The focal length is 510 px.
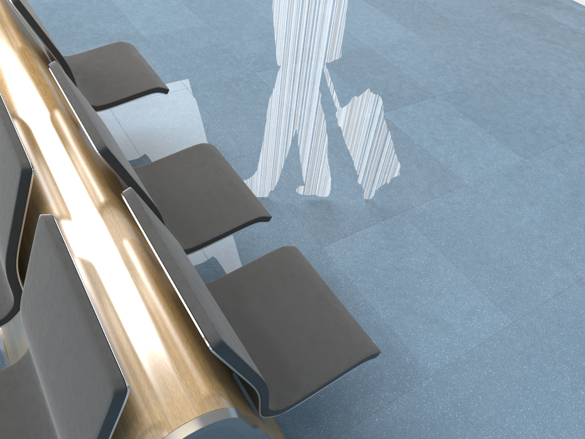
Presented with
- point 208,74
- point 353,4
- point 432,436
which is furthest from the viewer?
point 353,4

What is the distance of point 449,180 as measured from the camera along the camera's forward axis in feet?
9.15

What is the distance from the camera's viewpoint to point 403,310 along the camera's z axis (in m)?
2.15

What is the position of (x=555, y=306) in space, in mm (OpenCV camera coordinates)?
(1167, 384, 2247)

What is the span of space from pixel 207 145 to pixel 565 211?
1921 millimetres

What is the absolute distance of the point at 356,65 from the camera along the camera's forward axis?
11.8 ft

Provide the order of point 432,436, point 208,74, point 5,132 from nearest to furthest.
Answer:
point 5,132 < point 432,436 < point 208,74

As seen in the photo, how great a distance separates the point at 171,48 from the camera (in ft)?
11.5

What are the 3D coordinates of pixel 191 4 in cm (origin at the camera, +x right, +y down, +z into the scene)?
(-80, -169, 400)

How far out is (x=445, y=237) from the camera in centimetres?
248

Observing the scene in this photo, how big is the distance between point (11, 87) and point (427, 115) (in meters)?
2.38

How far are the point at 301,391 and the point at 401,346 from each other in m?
0.71

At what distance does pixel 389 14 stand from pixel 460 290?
286 cm

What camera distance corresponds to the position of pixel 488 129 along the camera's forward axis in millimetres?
3182

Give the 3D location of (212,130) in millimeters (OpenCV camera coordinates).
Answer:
(-458, -510, 2891)

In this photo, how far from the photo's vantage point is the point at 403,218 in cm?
254

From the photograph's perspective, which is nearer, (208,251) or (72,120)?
(72,120)

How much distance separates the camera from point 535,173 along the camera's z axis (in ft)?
9.55

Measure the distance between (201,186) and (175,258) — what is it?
2.89 ft

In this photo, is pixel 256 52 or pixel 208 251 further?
pixel 256 52

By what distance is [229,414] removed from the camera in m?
0.99

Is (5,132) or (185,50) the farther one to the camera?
(185,50)

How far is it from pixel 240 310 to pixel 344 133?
3.44 ft
